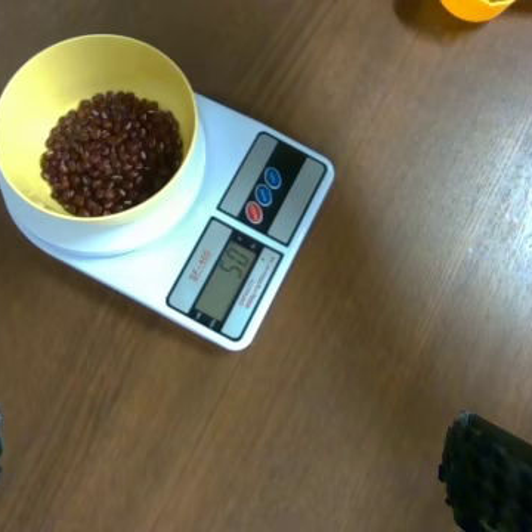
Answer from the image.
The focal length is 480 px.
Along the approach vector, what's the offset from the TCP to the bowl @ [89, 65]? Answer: About 26.2cm.
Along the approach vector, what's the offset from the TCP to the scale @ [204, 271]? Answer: About 21.7cm.
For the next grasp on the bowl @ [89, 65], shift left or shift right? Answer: Left, no doubt.
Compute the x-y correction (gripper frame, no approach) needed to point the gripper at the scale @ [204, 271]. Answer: Aligning the claw with the scale @ [204, 271] in gripper coordinates takes 1.7cm to the left and 7.2cm down.
